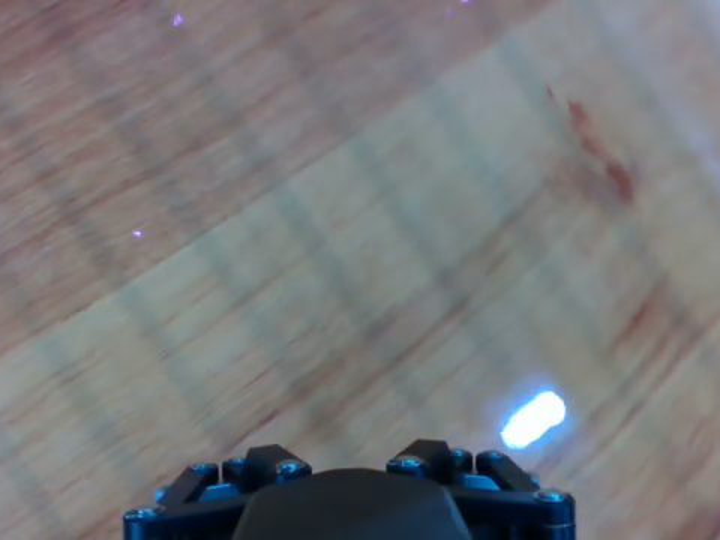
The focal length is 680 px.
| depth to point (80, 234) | 297 mm |
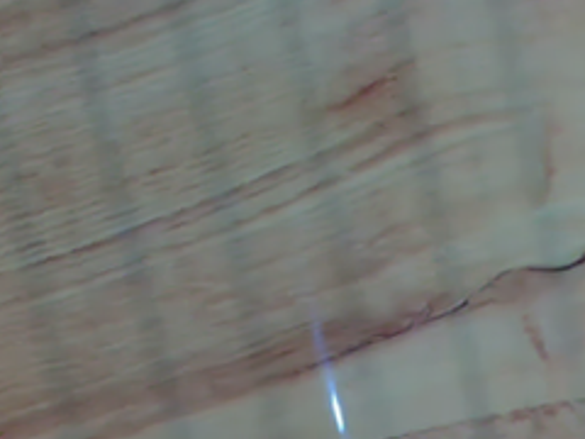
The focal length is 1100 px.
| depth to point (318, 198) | 433 mm |
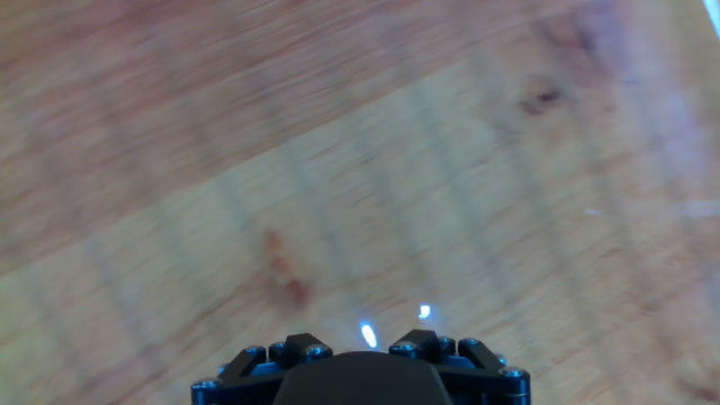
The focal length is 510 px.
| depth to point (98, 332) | 293 mm |
